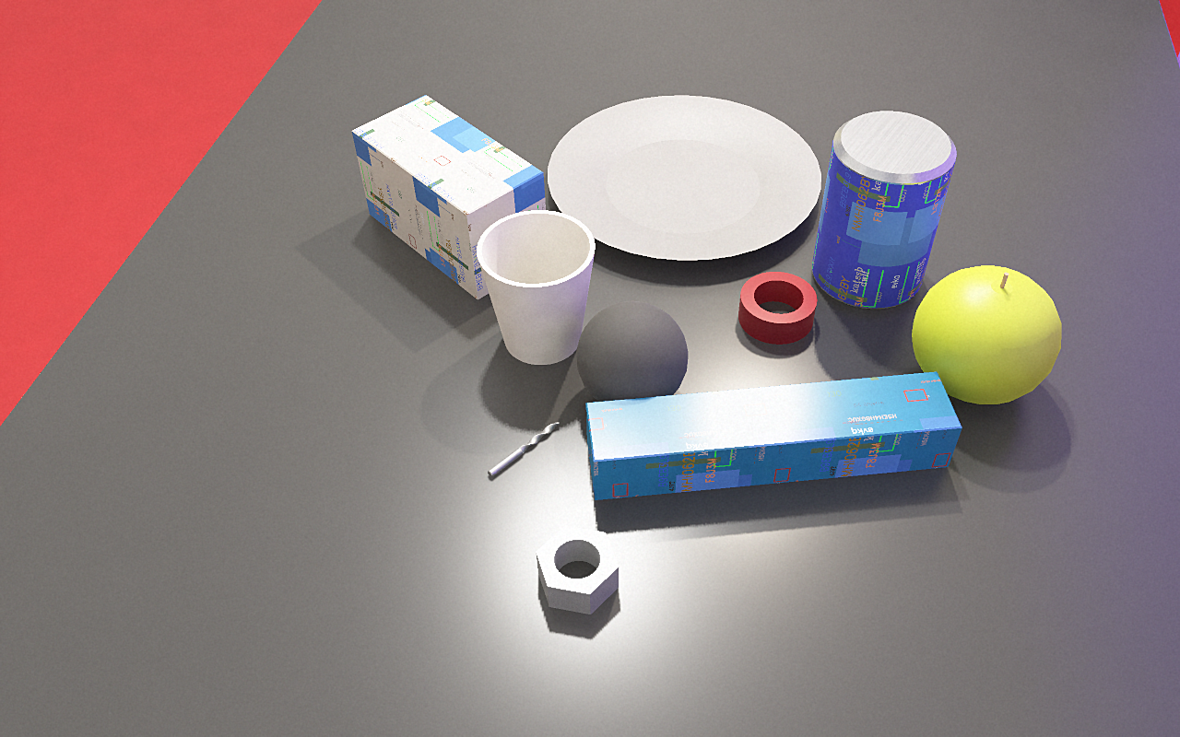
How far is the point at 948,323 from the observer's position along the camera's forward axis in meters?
0.615

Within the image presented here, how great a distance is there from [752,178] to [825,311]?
14.6 centimetres

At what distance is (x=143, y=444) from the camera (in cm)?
64.8

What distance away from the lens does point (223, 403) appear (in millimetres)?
669

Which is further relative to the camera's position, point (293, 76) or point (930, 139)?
point (293, 76)

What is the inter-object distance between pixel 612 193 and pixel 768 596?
13.77 inches

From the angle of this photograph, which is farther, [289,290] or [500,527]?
[289,290]

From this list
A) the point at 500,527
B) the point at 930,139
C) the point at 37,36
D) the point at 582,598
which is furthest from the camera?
the point at 37,36

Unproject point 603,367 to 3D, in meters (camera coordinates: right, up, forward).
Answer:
(0.008, 0.001, 0.615)

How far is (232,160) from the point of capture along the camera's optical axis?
0.845 m

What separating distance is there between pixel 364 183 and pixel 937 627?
484 mm

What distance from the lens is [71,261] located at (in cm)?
189.4

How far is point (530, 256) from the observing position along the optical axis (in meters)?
0.689

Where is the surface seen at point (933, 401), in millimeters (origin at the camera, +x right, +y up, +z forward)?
(195, -19, 610)

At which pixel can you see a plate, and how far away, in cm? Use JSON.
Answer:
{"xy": [684, 177], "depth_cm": 81.2}

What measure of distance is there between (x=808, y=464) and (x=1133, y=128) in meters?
0.460

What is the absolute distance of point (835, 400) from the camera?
612mm

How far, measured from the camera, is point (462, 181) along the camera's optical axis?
69.8cm
